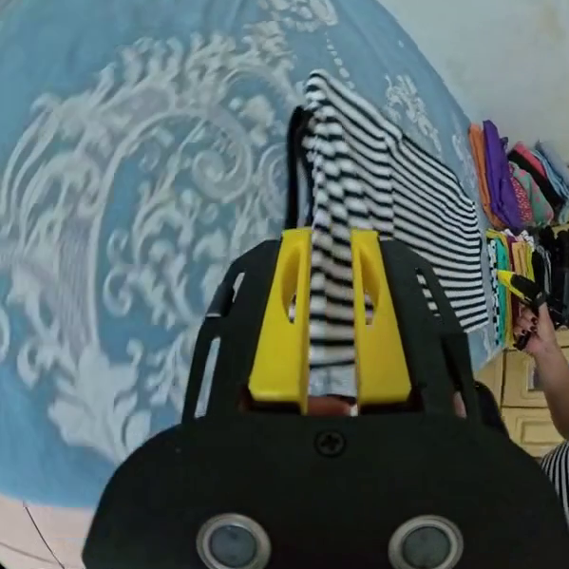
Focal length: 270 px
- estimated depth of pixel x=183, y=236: 0.243 metres.
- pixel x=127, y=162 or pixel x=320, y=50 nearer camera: Pixel x=127, y=162.
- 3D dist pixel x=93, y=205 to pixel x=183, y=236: 0.088 metres.
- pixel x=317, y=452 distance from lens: 0.052 metres.
